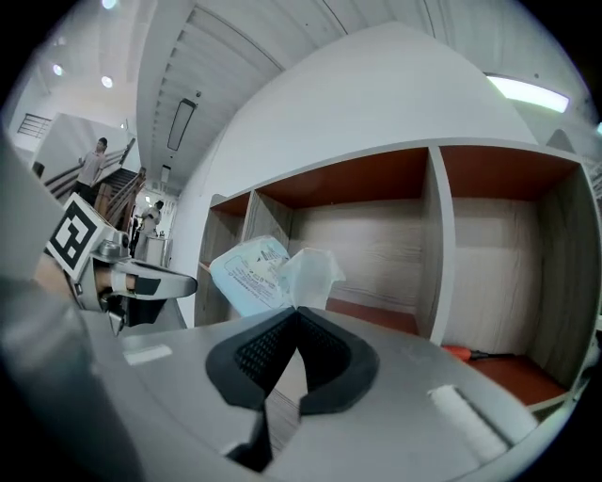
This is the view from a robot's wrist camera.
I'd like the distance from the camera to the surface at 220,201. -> 40.5 cm
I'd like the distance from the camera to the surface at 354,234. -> 27.4 cm
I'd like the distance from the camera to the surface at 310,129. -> 41.3 cm
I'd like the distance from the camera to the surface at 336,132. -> 34.5 cm
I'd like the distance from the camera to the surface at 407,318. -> 17.0 cm
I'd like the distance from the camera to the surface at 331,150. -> 34.4 cm
